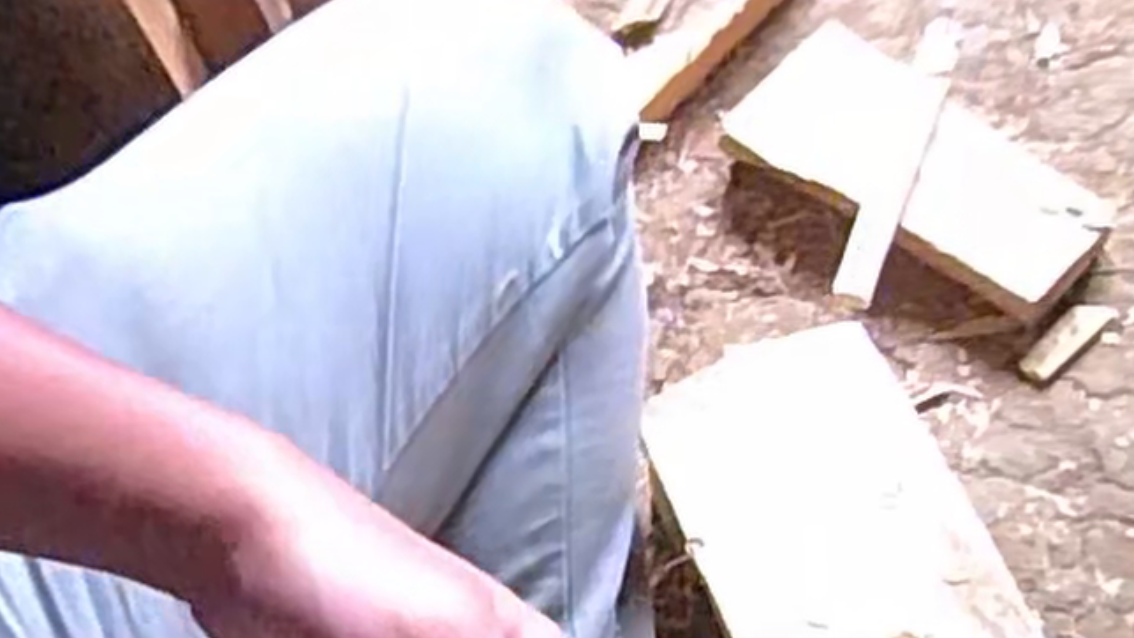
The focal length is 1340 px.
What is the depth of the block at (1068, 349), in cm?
72.2
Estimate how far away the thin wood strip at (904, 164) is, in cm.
71.7
